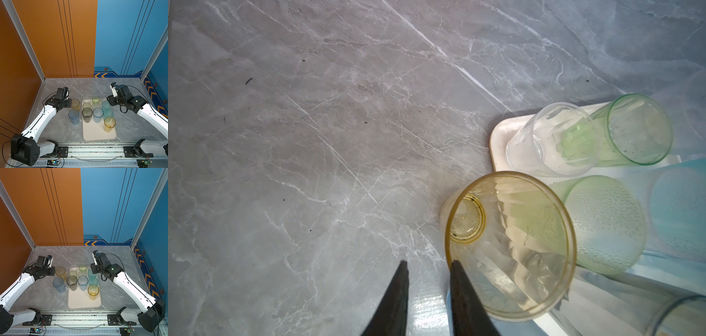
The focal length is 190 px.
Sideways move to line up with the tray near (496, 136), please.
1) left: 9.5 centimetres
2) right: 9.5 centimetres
2

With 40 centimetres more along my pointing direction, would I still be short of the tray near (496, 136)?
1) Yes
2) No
2

